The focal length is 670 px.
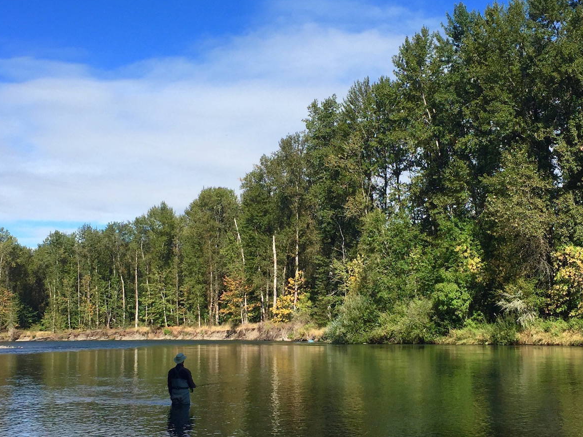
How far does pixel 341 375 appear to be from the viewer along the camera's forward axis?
111ft

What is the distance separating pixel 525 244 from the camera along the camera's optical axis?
55.0 metres

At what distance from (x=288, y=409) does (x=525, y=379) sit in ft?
39.0

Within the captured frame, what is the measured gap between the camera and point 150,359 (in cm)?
5204

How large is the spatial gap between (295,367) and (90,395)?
47.6ft

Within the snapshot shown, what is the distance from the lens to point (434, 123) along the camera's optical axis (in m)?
71.6

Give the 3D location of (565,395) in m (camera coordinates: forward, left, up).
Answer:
(23.18, -9.49, -6.12)

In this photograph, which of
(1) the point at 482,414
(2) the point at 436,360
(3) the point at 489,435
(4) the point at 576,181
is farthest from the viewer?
(4) the point at 576,181

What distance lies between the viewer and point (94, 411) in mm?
23107

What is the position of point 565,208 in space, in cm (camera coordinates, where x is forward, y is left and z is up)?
(5306, -2193, 83)

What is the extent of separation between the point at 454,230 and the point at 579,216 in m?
13.5

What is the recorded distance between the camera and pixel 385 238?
235ft

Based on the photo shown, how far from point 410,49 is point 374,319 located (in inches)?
1187

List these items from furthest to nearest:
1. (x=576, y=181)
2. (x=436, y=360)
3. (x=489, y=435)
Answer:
1. (x=576, y=181)
2. (x=436, y=360)
3. (x=489, y=435)

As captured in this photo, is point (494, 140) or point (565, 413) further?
point (494, 140)

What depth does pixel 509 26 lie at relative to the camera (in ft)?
195

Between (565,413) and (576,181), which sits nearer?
(565,413)

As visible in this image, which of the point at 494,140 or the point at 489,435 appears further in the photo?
the point at 494,140

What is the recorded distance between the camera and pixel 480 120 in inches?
2409

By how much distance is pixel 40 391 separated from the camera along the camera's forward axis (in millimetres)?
29621

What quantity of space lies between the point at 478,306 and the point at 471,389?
37.5 meters

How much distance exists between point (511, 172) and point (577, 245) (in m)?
7.75

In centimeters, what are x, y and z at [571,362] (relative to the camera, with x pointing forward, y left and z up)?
(3630, -1519, -778)
